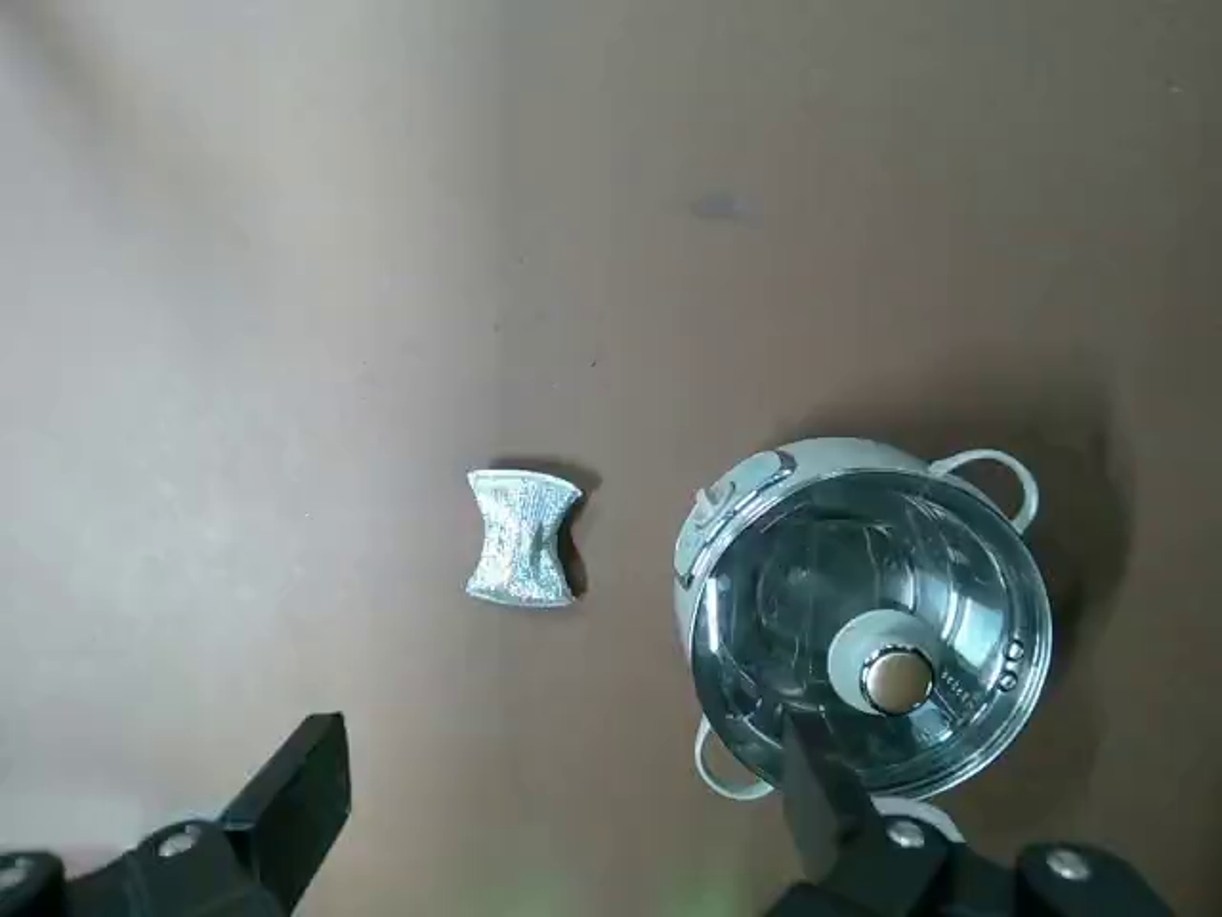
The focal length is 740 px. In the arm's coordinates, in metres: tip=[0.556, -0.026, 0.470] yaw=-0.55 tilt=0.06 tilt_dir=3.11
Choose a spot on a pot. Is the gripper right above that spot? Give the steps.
Pot: pixel (869, 640)
Spot straight below the gripper: (633, 446)
Offset right in the image ≈ 0.147 m
Offset up in the image ≈ -0.098 m
Image right, in the arm's axes = (cos(yaw), sin(yaw)) = (cos(-0.55), sin(-0.55)) = (0.853, -0.523)
Image up, in the arm's axes = (-sin(yaw), cos(yaw)) = (0.523, 0.853)
Move = offset right × image right + offset up × image up = 0.147 × (0.853, -0.523) + (-0.098) × (0.523, 0.853) = (0.074, -0.160) m
Goal = tip + move = (0.556, -0.026) + (0.074, -0.160) = (0.630, -0.186) m
Distance to move = √(0.074² + (-0.160)²) = 0.176 m
Lined up (within 0.02 m)? 0.176 ≥ 0.02, so no
